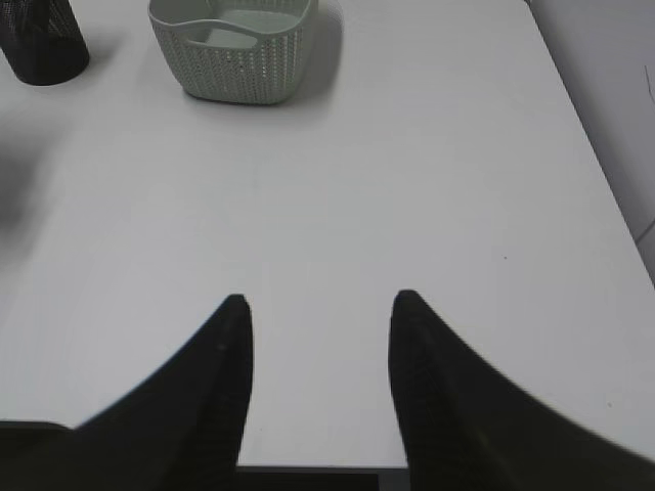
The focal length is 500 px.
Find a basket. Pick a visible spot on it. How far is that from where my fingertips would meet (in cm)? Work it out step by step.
Where the fingertips would meet: at (324, 332), depth ≈ 12.1 cm
Basket: at (239, 51), depth ≈ 44.9 cm
Forward = object depth − fingertip depth = 44.9 − 12.1 = 32.8 cm
Right of the fingertips ≈ -7.9 cm
Down from the fingertips ≈ -18.2 cm
Straight-line distance = √(forward² + right² + down²) = √(32.8² + (-7.9)² + (-18.2)²) = 38.3 cm
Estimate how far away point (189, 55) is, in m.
0.463
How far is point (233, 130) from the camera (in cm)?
48.8
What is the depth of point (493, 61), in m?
0.567
